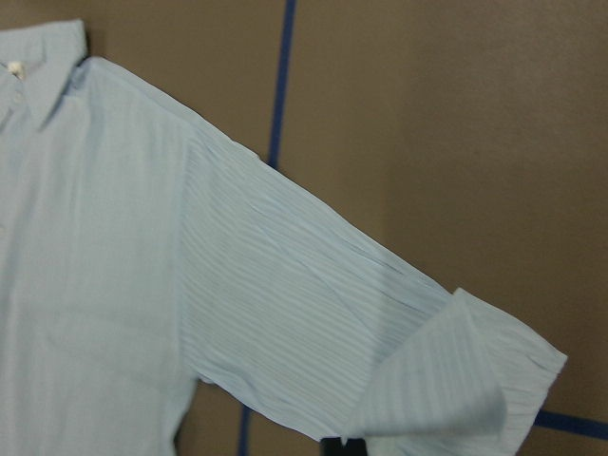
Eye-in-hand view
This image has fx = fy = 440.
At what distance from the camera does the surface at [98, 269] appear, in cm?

41.4 centimeters

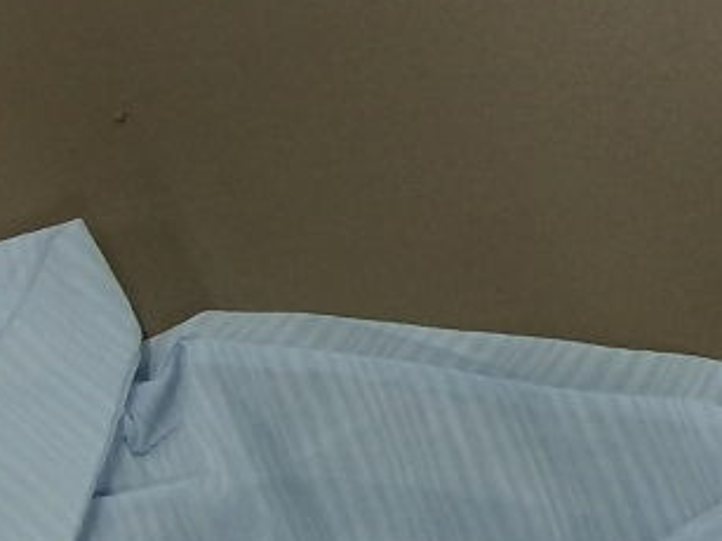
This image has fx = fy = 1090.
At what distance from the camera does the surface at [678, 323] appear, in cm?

27.8 centimeters

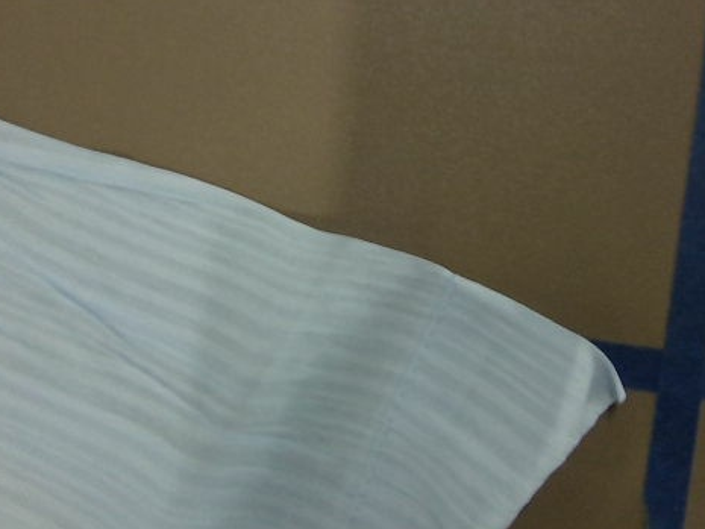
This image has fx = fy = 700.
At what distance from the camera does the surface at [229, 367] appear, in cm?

16.7 centimeters

